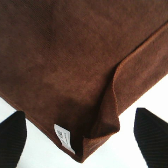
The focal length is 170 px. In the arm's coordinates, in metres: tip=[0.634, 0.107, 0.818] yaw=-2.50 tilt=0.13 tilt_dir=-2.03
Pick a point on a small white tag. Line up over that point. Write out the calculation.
Small white tag: at (63, 138)
Spot straight below the gripper: (69, 81)
Offset right in the image ≈ -0.007 m
Offset up in the image ≈ -0.066 m
Image right, in the arm's axes = (cos(yaw), sin(yaw)) = (cos(-2.50), sin(-2.50)) = (-0.801, -0.598)
Image up, in the arm's axes = (-sin(yaw), cos(yaw)) = (0.598, -0.801)
Move = offset right * image right + offset up * image up = -0.007 * (-0.801, -0.598) + (-0.066) * (0.598, -0.801) = (-0.034, 0.057) m
New position = tip + move = (0.634, 0.107) + (-0.034, 0.057) = (0.600, 0.164) m
Length of the move = sqrt((-0.034)^2 + 0.057^2) = 0.066 m
Already lined up (within 0.02 m)? 0.066 >= 0.02, so no
